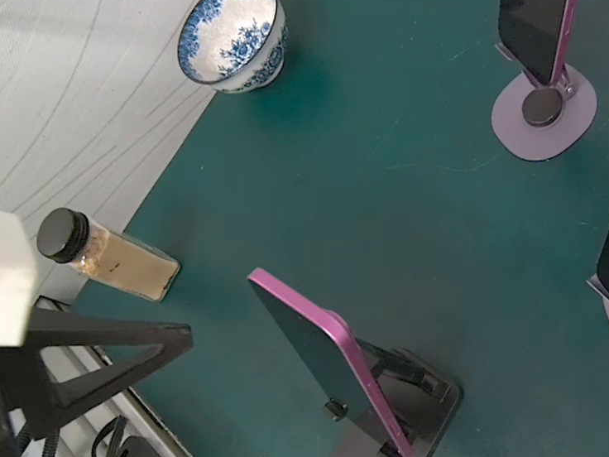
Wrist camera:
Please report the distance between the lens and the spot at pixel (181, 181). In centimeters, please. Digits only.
66.4

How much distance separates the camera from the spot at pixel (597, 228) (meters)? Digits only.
0.380

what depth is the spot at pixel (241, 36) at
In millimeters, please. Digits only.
668

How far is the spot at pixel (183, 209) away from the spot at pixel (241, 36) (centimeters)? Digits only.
18.6

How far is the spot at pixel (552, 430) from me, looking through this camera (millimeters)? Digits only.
342

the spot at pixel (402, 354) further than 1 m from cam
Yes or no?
no

